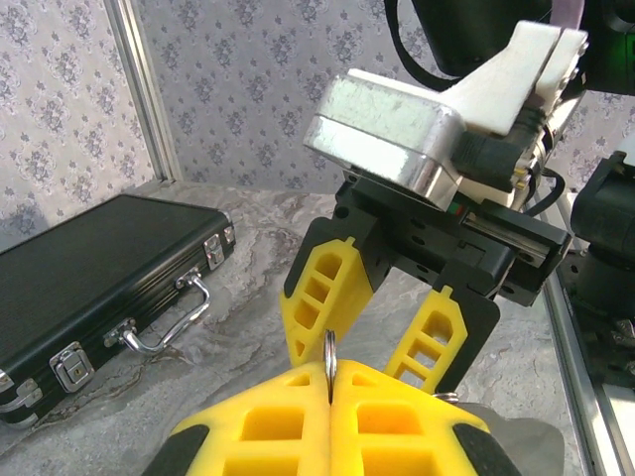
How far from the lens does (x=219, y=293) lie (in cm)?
46.1

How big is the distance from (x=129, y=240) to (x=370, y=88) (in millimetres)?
421

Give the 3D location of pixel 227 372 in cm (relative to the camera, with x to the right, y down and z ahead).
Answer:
(-8.7, 12.3, 35.7)

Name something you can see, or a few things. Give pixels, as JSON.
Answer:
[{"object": "metal ring", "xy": [331, 349]}]

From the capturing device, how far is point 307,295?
166 millimetres

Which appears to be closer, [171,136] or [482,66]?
[482,66]

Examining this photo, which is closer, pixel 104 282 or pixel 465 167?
pixel 465 167

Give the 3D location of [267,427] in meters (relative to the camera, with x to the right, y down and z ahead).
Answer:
(-0.010, 0.036, 0.074)

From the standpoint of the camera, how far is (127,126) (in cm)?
77.7

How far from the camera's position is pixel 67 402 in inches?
13.33

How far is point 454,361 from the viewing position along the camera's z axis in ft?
0.459

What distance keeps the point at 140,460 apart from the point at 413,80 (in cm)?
60.1

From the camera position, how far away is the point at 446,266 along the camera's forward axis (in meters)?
0.146

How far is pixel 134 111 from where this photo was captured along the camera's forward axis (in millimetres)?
790

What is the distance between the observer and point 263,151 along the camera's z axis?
0.780m

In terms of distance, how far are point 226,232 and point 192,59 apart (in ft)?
1.394

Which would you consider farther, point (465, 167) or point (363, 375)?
point (465, 167)

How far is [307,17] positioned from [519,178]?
629 millimetres
